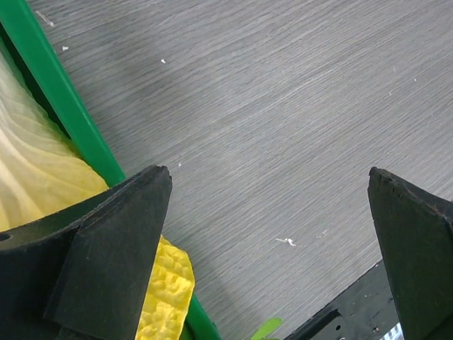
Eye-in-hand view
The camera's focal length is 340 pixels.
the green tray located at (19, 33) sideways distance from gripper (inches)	4.0 to the left
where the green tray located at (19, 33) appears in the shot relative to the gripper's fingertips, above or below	above
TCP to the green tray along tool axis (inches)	1.5
